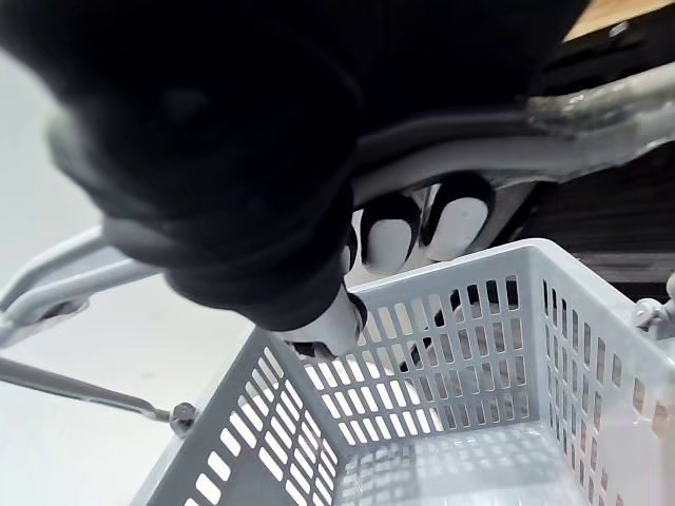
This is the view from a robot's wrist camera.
Query: Please report the distance between the lens and the grey handle at (591, 112). Answer in a sentence. It may not be in the frame, in which case answer "missing".
Result: The range from the camera to the grey handle at (591, 112) is 9.3 centimeters.
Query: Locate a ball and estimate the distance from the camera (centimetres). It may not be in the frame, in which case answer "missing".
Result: missing
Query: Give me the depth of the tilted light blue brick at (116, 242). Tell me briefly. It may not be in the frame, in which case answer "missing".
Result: missing
